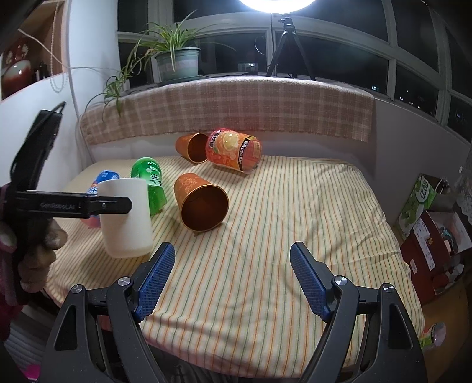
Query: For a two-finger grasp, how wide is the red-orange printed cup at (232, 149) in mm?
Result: 73 mm
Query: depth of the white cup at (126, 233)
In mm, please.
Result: 181 mm
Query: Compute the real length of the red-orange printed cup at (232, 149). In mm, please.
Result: 114 mm
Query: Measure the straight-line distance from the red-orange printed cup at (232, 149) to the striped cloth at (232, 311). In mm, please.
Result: 271 mm
